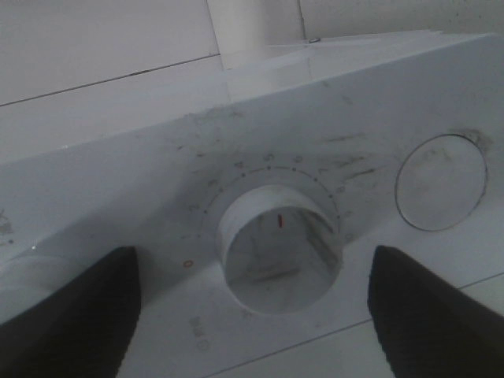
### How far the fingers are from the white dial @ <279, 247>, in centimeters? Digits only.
1.3

